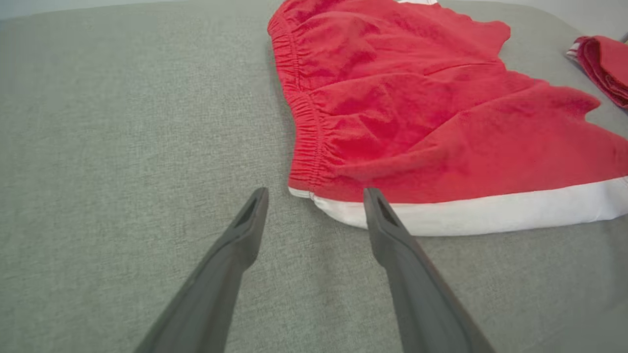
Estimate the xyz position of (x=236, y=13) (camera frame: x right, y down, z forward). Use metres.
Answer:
(-0.083, -0.174, 0.262)

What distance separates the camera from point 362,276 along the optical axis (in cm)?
13.7

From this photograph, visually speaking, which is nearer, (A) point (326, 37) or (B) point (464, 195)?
(B) point (464, 195)

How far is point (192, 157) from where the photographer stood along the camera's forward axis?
0.510 feet

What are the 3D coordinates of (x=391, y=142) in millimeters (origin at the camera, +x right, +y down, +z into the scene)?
(58, -20, 172)

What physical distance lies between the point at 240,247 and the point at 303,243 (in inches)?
2.78

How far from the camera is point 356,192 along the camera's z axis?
0.479ft

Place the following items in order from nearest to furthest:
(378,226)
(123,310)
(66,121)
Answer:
(378,226), (123,310), (66,121)

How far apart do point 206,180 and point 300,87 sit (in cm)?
9.0

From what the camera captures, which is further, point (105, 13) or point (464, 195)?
point (105, 13)

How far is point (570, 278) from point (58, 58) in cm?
45.0

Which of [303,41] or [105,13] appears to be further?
[105,13]

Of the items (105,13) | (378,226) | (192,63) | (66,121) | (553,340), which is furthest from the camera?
(105,13)

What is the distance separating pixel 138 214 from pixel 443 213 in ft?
0.610

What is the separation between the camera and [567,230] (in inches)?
6.70

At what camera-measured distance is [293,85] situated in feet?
0.561

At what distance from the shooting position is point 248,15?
0.261 m

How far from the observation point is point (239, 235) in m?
0.076

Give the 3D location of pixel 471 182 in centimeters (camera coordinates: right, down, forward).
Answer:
(11.5, 0.9, 16.9)

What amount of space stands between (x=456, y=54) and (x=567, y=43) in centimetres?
27.1

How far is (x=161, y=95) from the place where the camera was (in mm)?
180

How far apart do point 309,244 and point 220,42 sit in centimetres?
20.4

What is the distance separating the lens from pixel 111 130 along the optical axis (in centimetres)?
16.1
